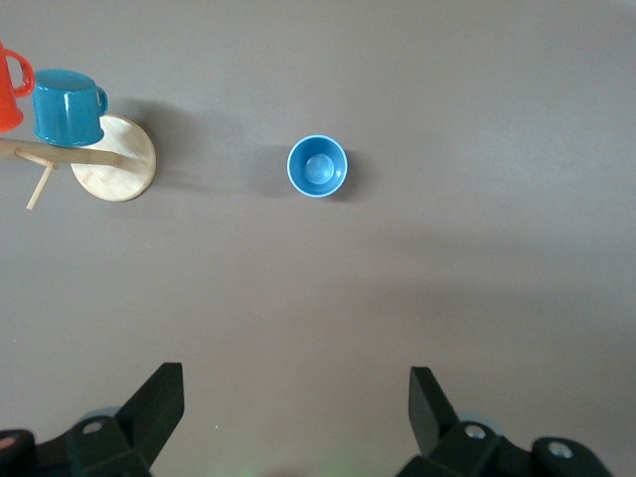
What's the camera's distance to the blue cup at (318,166)? (Unit: cm) A rough figure will do. Use a full sentence.
From the lens, the blue cup at (318,166) is about 59 centimeters away.

At what distance from the camera does point (329,118) appear? (Unit: cm) A rough figure will do. Use a full sentence.
Point (329,118) appears at a camera distance of 58 centimeters.

Please report the distance between the lens and point (278,339). (Unit: cm) A rough figure will do. Use a full sentence.
Point (278,339) sits 65 centimeters from the camera.

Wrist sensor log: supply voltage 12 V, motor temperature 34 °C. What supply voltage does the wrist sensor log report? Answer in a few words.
12 V

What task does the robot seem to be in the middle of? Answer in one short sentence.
It seems to be arranging drinkware around a wooden stand.

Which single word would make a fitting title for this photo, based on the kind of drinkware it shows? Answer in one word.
Cups

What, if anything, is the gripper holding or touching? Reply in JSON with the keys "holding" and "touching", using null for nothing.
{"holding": null, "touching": null}

